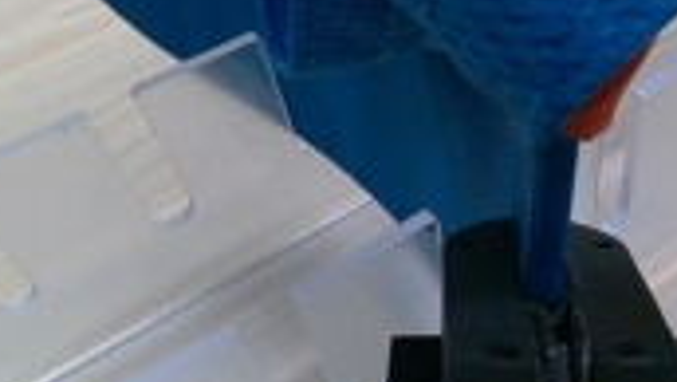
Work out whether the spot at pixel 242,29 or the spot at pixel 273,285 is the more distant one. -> spot at pixel 273,285
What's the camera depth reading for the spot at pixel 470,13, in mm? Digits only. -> 72
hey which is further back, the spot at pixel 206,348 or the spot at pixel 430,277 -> spot at pixel 430,277
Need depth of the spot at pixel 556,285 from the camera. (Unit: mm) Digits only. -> 92
